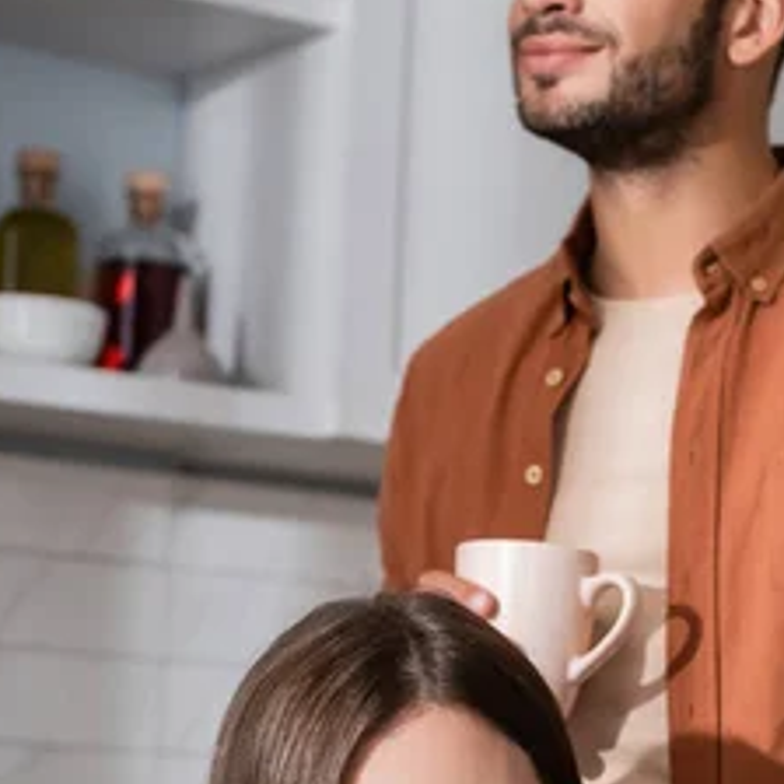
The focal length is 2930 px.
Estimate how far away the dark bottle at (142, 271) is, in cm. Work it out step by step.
Edge pixels: (166, 178), (102, 368)
Physical size: about 20.0 cm
Apparent size = sqrt((166 - 102)^2 + (368 - 178)^2) = 200 px
Depth = focal length * physical size / apparent size = 2930 * 20.0 / 200 = 293.0 cm
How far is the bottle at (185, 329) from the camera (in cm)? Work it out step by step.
Edge pixels: (190, 273), (190, 382)
Physical size: about 10.8 cm
Apparent size = 382 - 273 = 109 px
Depth = focal length * physical size / apparent size = 2930 * 10.8 / 109 = 290.3 cm
